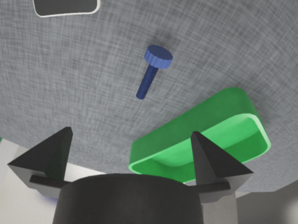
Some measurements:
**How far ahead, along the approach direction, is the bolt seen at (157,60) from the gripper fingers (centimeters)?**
5.8

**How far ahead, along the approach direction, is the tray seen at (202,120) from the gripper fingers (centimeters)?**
6.0

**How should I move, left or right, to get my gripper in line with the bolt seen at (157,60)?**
right

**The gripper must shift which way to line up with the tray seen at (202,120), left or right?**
right

